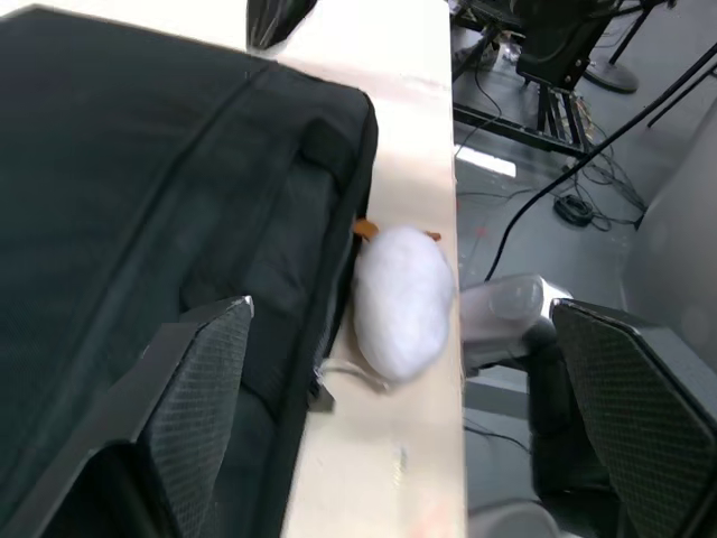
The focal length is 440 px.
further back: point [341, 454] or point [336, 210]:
Point [336, 210]
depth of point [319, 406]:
21.6 cm
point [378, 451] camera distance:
20.8 cm
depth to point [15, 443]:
15.2 cm
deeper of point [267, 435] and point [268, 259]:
Point [268, 259]
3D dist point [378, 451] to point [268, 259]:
10.5 cm
